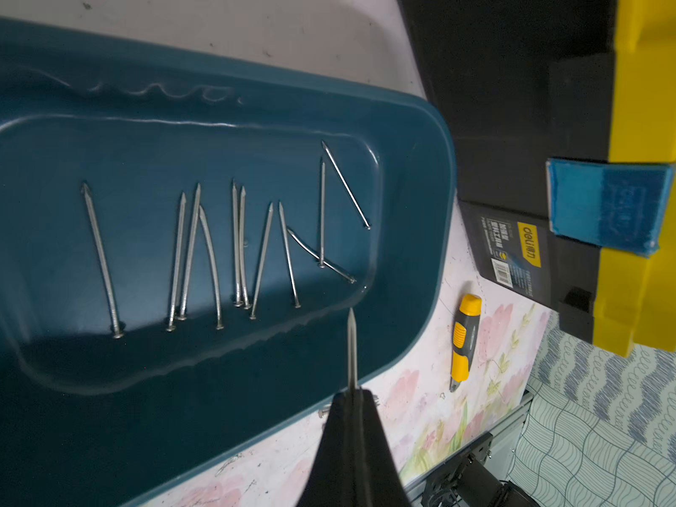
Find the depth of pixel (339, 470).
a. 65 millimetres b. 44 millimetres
a. 65 millimetres
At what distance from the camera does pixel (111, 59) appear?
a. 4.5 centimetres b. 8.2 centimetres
b. 8.2 centimetres
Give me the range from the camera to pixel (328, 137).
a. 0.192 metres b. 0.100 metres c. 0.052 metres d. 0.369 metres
a. 0.192 metres
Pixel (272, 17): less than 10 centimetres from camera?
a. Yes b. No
b. No
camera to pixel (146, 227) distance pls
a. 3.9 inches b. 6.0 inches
b. 6.0 inches
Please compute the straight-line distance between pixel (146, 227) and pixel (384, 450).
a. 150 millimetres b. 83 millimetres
a. 150 millimetres
